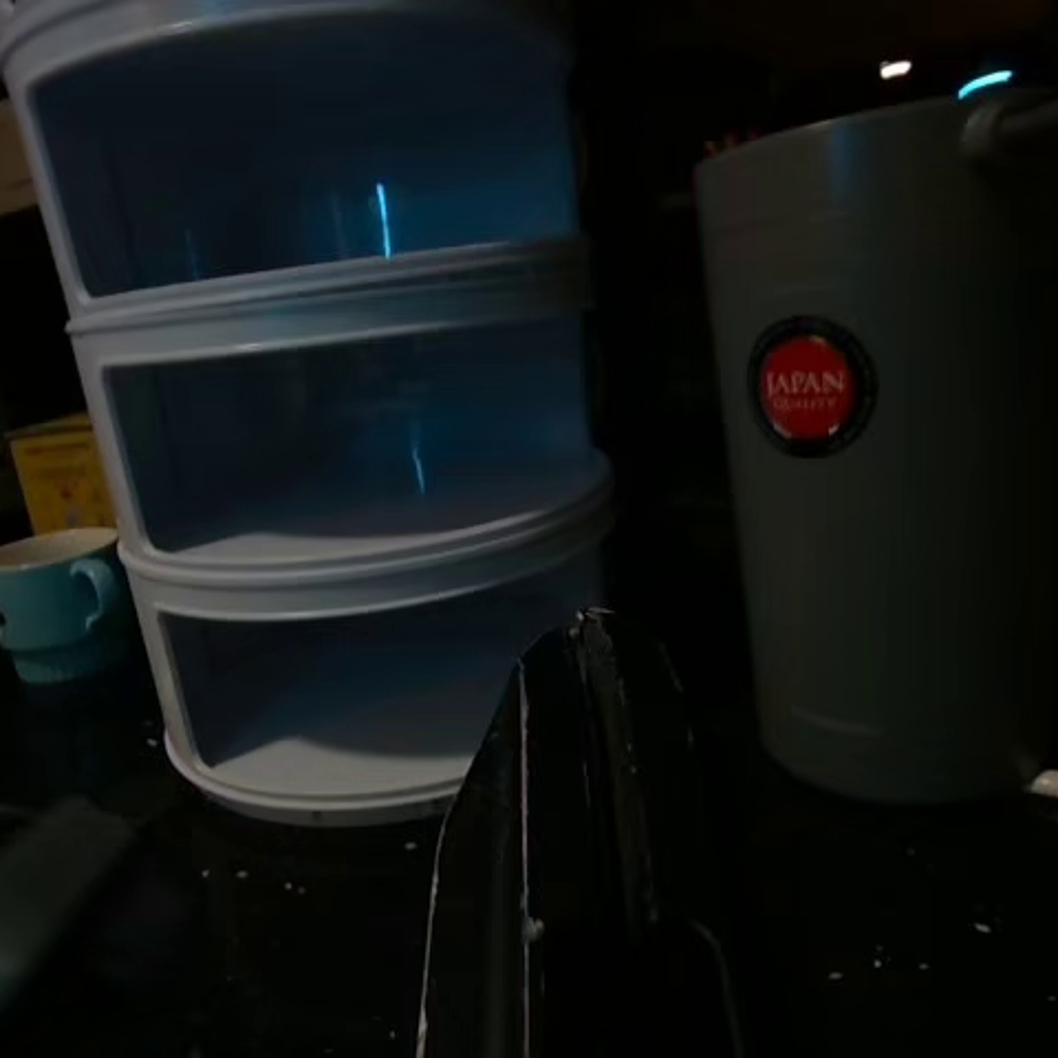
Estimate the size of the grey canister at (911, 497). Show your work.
Physical span ≈ 23.7 cm
Endpoints: (869, 113), (945, 800)
Span in the image = sqrt((945 - 869)^2 + (800 - 113)^2) = 691 px
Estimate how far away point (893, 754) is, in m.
0.324
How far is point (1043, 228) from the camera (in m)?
0.275
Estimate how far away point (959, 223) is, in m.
0.270
